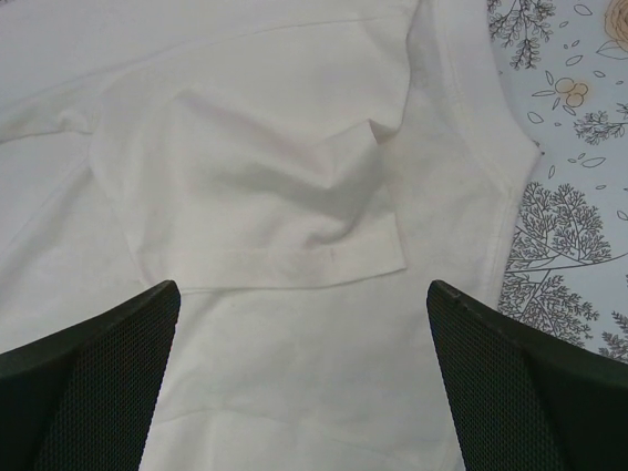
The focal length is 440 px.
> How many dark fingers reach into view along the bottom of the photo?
Two
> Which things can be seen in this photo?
A white cloth garment, a pale surface printed with plant drawings, and dark gripper fingers are in view.
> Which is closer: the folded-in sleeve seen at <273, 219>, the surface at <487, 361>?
Going with the surface at <487, 361>.
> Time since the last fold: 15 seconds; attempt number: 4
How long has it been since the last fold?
15 seconds
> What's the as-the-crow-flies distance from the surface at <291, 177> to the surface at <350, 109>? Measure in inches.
Looks like 2.2 inches.
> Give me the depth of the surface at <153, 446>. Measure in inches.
It's 11.9 inches away.
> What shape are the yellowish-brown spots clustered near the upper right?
They are round.
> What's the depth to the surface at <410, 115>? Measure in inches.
Approximately 10.3 inches.
